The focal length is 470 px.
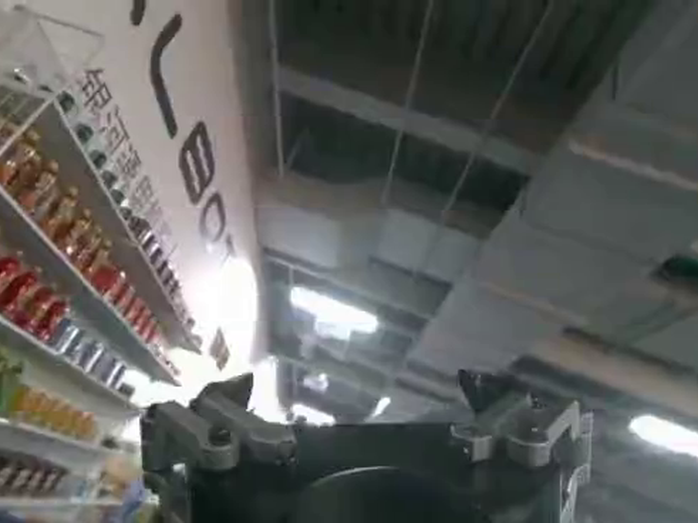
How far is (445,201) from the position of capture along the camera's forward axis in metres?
4.725

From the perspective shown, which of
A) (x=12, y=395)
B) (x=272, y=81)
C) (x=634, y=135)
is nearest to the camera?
(x=12, y=395)

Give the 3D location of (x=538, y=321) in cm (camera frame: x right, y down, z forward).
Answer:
(185.8, 59.4, 465.3)

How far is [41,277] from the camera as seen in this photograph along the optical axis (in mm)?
1947

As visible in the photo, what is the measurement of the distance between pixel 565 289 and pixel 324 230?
7.861ft

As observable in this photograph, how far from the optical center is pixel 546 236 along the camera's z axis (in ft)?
10.973

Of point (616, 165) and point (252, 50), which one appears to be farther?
point (252, 50)

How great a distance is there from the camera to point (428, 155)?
4.382 metres

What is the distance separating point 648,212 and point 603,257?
63.0 centimetres

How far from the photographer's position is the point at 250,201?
506.6 centimetres

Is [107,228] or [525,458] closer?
[525,458]

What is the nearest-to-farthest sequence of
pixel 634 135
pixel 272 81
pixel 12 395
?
pixel 12 395 → pixel 634 135 → pixel 272 81

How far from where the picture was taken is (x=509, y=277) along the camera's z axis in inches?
161.86

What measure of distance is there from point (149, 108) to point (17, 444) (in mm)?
1863

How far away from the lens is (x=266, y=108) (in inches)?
175.11

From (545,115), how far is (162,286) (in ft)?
9.325

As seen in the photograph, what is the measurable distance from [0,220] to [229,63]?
224.1 centimetres

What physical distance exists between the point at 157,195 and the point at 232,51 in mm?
1168

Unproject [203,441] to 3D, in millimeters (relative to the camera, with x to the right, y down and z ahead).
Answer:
(-41, 51, 130)

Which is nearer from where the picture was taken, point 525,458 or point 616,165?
point 525,458

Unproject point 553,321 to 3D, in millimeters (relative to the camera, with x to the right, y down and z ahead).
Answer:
(1947, 575, 4502)

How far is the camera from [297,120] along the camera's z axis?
470.8cm

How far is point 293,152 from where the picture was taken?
491.4 centimetres
